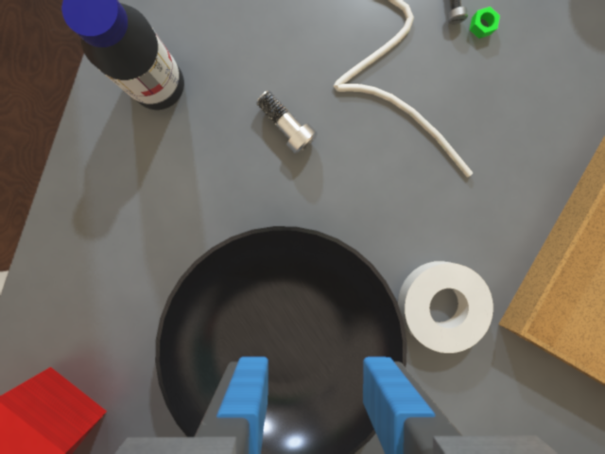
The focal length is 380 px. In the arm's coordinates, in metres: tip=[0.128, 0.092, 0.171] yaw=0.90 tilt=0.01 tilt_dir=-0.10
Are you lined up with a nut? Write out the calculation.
Nut: at (490, 19)
Spot straight below the gripper: (300, 297)
Error right in the picture ≈ 0.157 m
Error up in the picture ≈ 0.235 m
Picture right, in the arm's axes = (cos(yaw), sin(yaw)) = (cos(0.90), sin(0.90)) = (0.622, 0.783)
Picture up, in the arm's axes = (-sin(yaw), cos(yaw)) = (-0.783, 0.622)
Move = error right × picture right + error up × picture up = 0.157 × (0.622, 0.783) + 0.235 × (-0.783, 0.622) = (-0.086, 0.269) m
Target = tip + move = (0.128, 0.092) + (-0.086, 0.269) = (0.042, 0.361) m
Length of the move = √((-0.086)² + 0.269²) = 0.282 m
Lined up (within 0.02 m)? 0.282 ≥ 0.02, so no
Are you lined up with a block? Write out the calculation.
Block: at (45, 416)
Spot straight below the gripper: (300, 297)
Error right in the picture ≈ -0.179 m
Error up in the picture ≈ -0.077 m
Picture right, in the arm's axes = (cos(yaw), sin(yaw)) = (cos(0.90), sin(0.90)) = (0.622, 0.783)
Picture up, in the arm's axes = (-sin(yaw), cos(yaw)) = (-0.783, 0.622)
Move = error right × picture right + error up × picture up = -0.179 × (0.622, 0.783) + (-0.077) × (-0.783, 0.622) = (-0.051, -0.188) m
Target = tip + move = (0.128, 0.092) + (-0.051, -0.188) = (0.077, -0.096) m
Length of the move = √((-0.051)² + (-0.188)²) = 0.195 m
Lined up (within 0.02 m)? 0.195 ≥ 0.02, so no
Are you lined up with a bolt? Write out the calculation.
Bolt: at (286, 123)
Spot straight below the gripper: (300, 297)
Error right in the picture ≈ -0.013 m
Error up in the picture ≈ 0.139 m
Picture right, in the arm's axes = (cos(yaw), sin(yaw)) = (cos(0.90), sin(0.90)) = (0.622, 0.783)
Picture up, in the arm's axes = (-sin(yaw), cos(yaw)) = (-0.783, 0.622)
Move = error right × picture right + error up × picture up = -0.013 × (0.622, 0.783) + 0.139 × (-0.783, 0.622) = (-0.117, 0.076) m
Target = tip + move = (0.128, 0.092) + (-0.117, 0.076) = (0.011, 0.168) m
Length of the move = √((-0.117)² + 0.076²) = 0.140 m
Lined up (within 0.02 m)? 0.140 ≥ 0.02, so no
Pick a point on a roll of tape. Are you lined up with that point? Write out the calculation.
Roll of tape: at (465, 316)
Spot straight below the gripper: (300, 297)
Error right in the picture ≈ 0.132 m
Error up in the picture ≈ -0.012 m
Picture right, in the arm's axes = (cos(yaw), sin(yaw)) = (cos(0.90), sin(0.90)) = (0.622, 0.783)
Picture up, in the arm's axes = (-sin(yaw), cos(yaw)) = (-0.783, 0.622)
Move = error right × picture right + error up × picture up = 0.132 × (0.622, 0.783) + (-0.012) × (-0.783, 0.622) = (0.092, 0.096) m
Target = tip + move = (0.128, 0.092) + (0.092, 0.096) = (0.220, 0.188) m
Length of the move = √(0.092² + 0.096²) = 0.133 m
Lined up (within 0.02 m)? 0.133 ≥ 0.02, so no
